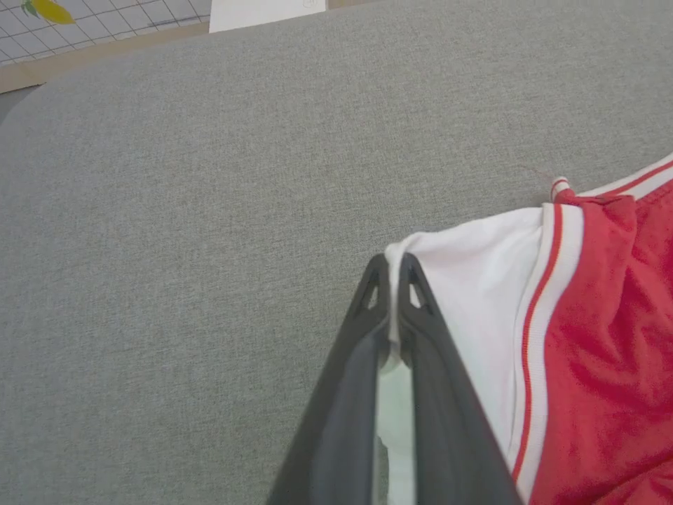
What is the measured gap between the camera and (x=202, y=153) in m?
0.246

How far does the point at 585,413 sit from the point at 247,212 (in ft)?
0.693

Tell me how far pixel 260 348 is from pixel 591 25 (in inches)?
13.02

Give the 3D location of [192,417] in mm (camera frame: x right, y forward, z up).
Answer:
(-75, 190, -86)

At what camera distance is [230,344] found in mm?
197

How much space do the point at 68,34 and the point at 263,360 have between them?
3.115 ft

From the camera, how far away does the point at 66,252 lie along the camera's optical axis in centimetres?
24.4

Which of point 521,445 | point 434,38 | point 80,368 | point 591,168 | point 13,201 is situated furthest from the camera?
point 13,201

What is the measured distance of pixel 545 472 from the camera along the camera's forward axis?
140 mm

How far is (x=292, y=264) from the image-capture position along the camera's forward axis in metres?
0.204

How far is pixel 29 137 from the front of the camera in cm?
30.4

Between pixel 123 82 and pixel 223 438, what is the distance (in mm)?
293

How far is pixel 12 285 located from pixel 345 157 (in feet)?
0.786

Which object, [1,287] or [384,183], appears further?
[1,287]

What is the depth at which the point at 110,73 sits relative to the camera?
31.3 centimetres

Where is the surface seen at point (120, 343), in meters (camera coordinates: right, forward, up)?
(-0.124, 0.213, -0.052)

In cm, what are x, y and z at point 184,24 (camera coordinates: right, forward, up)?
(-33.5, 76.4, 50.4)

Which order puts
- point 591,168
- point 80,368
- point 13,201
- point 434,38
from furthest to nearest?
point 13,201 > point 434,38 > point 80,368 > point 591,168

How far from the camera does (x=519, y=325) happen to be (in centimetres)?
14.6

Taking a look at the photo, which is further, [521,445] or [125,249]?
[125,249]

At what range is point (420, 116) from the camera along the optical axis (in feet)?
0.729

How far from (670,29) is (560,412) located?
0.299 meters

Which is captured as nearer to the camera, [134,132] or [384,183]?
[384,183]
